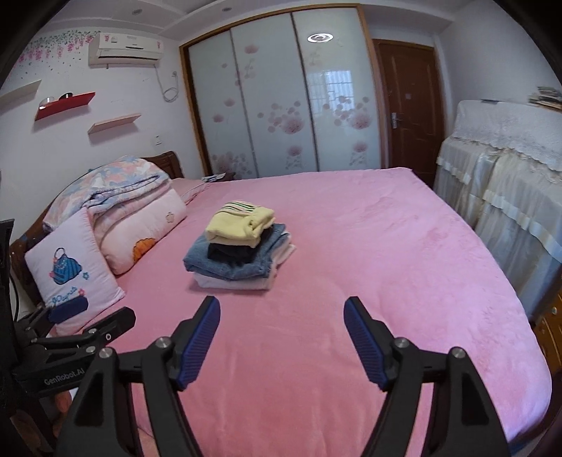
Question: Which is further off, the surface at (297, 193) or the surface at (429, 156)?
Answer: The surface at (429, 156)

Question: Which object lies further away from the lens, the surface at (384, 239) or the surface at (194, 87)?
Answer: The surface at (194, 87)

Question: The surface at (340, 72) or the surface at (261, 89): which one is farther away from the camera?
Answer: The surface at (261, 89)

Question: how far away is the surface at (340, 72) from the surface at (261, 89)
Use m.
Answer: 0.84 meters

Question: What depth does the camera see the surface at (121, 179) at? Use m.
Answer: 0.79 meters

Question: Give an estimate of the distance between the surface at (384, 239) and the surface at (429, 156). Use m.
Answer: 2.56 meters

